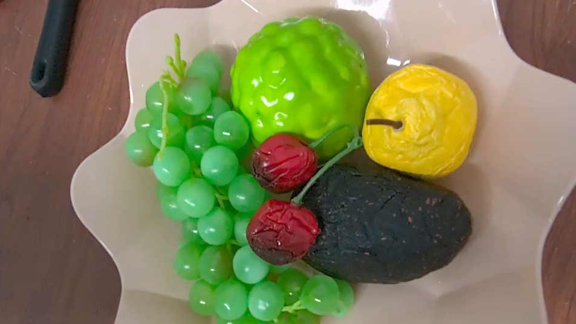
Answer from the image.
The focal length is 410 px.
Could a parallel gripper set to 10 cm close around the yellow lemon at (422, 120)?
(1) Yes
(2) No
(1) Yes
To pick up the dark avocado at (391, 228), how wide is it across?
(1) 8.0 cm
(2) 5.1 cm
(2) 5.1 cm
Confirm or deny: the bumpy lime-green ball at (300, 75) is wider than 3 cm.
(1) Yes
(2) No
(1) Yes
Using depth, how far is the bumpy lime-green ball at (300, 75) from the pale pink fruit bowl at (543, 128)?
(1) 11.0 cm
(2) 16.6 cm
(3) 25.0 cm
(4) 37.7 cm
(1) 11.0 cm
How long does the dark avocado at (391, 228) measure from end to end?
(1) 7.4 cm
(2) 3.5 cm
(1) 7.4 cm
